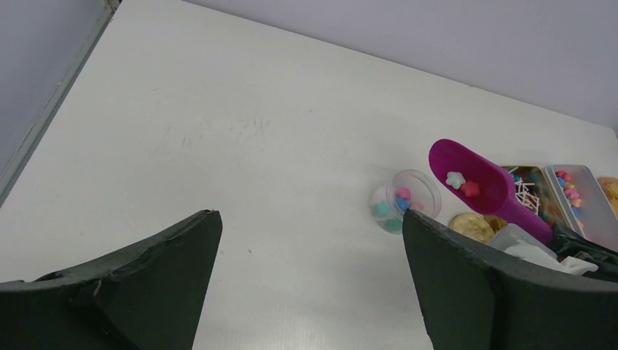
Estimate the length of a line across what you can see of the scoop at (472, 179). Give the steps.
Actual span ≈ 15.5 cm
Endpoints: (429, 155), (545, 222)
Span in the image = √((545 − 429)² + (222 − 155)²) = 134 px
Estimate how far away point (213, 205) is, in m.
0.430
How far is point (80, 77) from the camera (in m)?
0.461
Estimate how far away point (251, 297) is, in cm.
39.3
